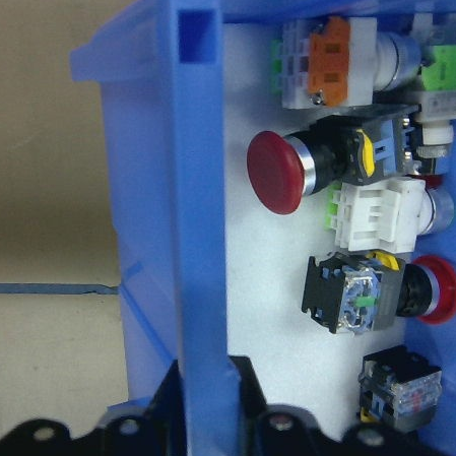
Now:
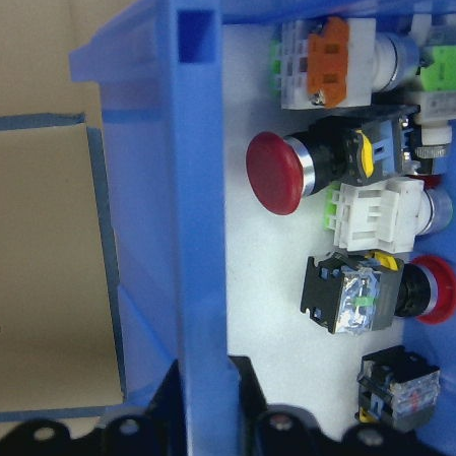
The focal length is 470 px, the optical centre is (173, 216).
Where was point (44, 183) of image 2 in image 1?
out of view
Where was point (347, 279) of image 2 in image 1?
moved
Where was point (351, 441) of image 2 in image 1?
on the gripper
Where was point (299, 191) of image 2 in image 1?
moved
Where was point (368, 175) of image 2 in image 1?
moved
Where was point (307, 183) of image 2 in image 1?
moved
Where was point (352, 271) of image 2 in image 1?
moved
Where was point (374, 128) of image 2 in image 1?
moved
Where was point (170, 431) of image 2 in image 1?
on the gripper
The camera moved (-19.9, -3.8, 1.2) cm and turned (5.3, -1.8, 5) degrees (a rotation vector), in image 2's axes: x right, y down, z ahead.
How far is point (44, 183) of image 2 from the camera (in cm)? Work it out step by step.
Match in image 1: out of view, so can't triangulate
Depth ~ 34.2 cm
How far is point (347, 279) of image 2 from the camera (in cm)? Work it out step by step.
Match in image 1: it moved, so can't triangulate
Depth ~ 27.5 cm
